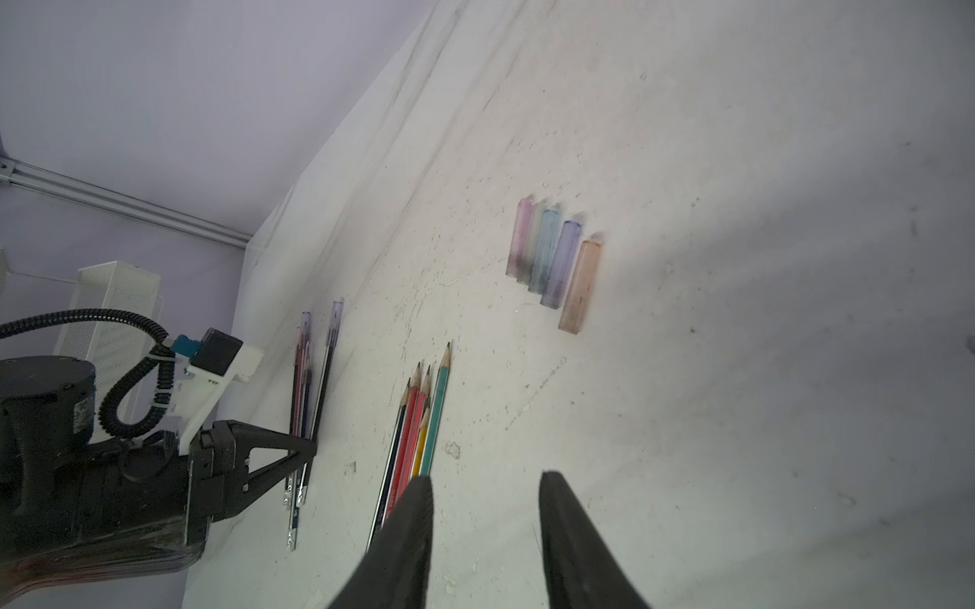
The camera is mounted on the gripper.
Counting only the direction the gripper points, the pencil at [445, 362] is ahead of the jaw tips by 0.135 meters.
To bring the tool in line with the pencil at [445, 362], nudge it left.
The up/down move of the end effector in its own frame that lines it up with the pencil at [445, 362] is 0.059 meters down.
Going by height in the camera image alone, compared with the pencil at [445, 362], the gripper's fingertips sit lower.
